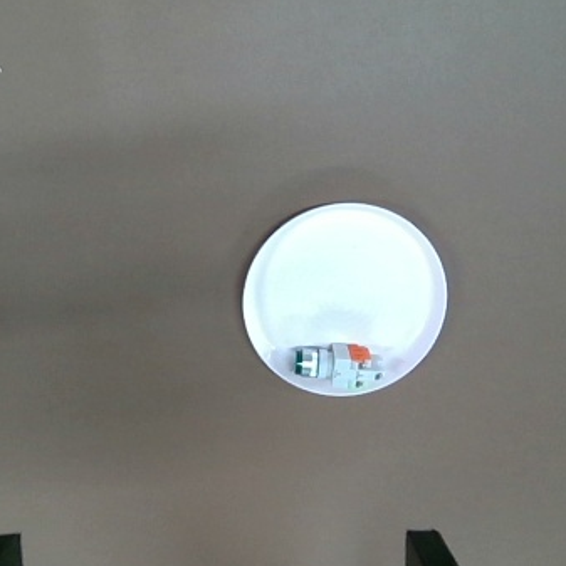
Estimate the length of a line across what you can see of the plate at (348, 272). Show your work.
Actual size ≈ 18.6 cm
Opposite edges: (242, 299), (445, 299)
Size in the image = 445 − 242 = 203 px
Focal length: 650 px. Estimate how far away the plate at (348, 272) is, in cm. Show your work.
Distance = focal length × actual size ÷ size in the image = 650 × 18.6 ÷ 203 = 59.6 cm
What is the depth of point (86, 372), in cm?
63.0
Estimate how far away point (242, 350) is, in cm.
62.3
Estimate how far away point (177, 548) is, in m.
0.70
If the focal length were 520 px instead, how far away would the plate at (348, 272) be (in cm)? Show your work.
Distance = focal length × actual size ÷ size in the image = 520 × 18.6 ÷ 203 = 47.6 cm
